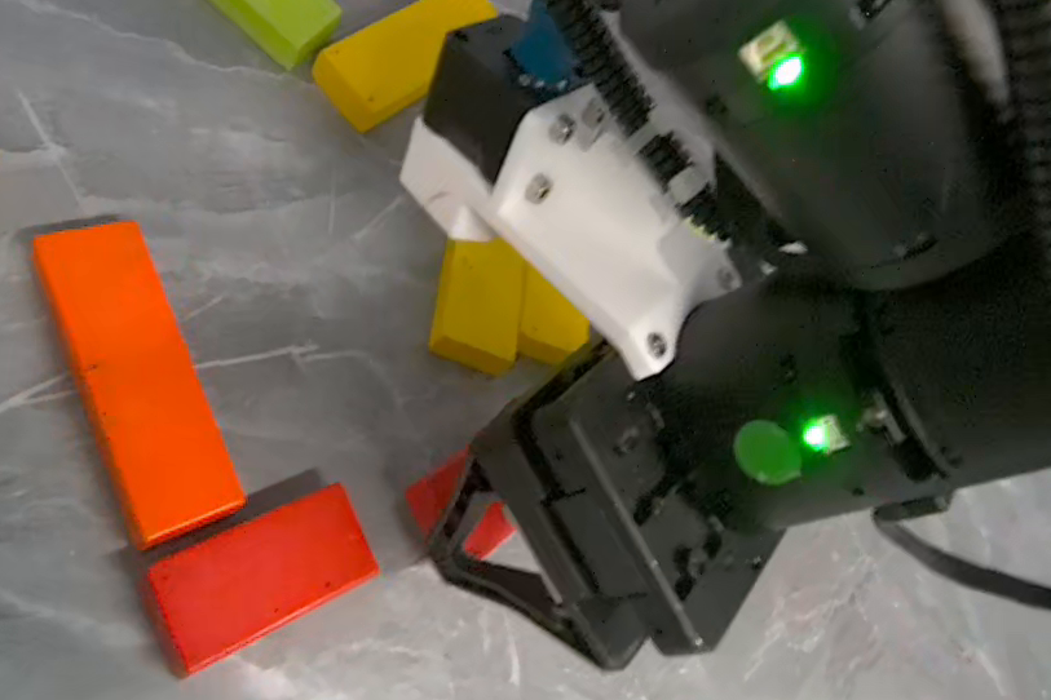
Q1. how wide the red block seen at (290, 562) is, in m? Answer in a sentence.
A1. From the image, the width of the red block seen at (290, 562) is estimated at 0.029m.

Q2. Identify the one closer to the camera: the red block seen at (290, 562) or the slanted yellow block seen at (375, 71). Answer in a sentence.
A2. Looking at the red block seen at (290, 562) and the slanted yellow block seen at (375, 71), the camera sits closer to the red block.

